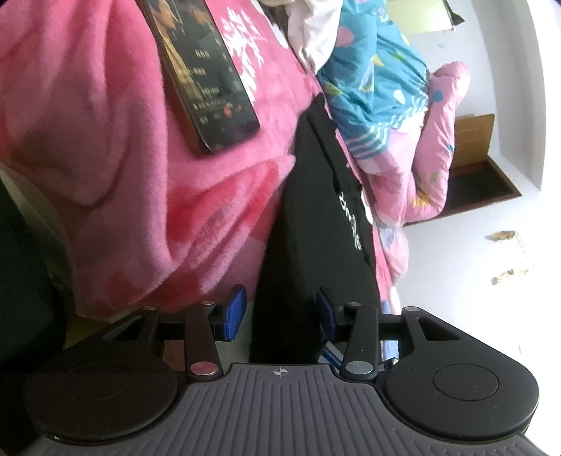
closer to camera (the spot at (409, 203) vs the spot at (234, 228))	the spot at (234, 228)
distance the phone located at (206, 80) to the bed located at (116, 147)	2.4 inches
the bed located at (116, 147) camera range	4.0 inches
